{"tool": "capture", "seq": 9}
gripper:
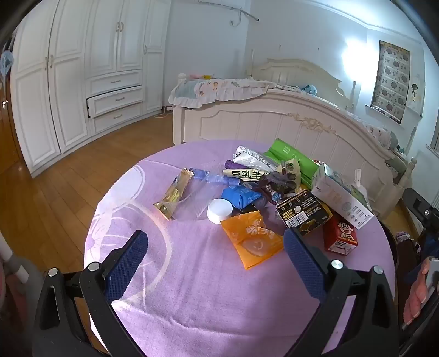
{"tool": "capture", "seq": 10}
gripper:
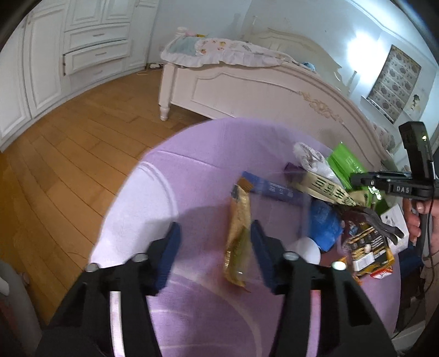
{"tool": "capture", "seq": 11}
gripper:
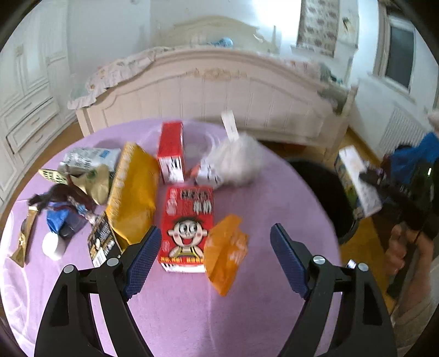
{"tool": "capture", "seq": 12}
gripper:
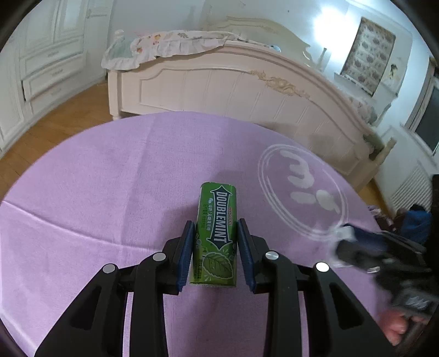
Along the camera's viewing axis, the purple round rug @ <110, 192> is 0.13 m out.
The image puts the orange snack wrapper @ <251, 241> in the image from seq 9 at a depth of 0.19 m.
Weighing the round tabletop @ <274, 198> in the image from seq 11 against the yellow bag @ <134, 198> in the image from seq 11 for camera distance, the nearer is the yellow bag.
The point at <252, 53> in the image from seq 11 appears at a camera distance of 0.66 m.
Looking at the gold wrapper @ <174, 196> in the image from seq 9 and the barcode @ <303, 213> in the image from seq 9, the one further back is the gold wrapper.
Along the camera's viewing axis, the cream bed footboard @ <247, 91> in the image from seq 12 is 0.76 m out.
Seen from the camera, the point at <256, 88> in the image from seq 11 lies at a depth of 0.83 m.
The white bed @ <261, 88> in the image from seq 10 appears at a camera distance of 0.84 m.
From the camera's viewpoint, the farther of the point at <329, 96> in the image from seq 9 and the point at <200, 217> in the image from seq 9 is the point at <329, 96> in the image from seq 9.
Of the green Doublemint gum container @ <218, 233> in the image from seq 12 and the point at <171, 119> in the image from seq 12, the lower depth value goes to the green Doublemint gum container @ <218, 233> in the image from seq 12.
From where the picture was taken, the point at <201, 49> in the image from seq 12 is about 0.59 m away.
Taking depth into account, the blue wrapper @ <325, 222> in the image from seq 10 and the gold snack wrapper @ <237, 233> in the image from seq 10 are 0.10 m apart.
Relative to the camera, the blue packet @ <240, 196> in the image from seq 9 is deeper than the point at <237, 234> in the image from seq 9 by 0.04 m.
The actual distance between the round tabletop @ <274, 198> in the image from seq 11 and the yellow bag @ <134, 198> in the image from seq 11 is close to 0.17 m.
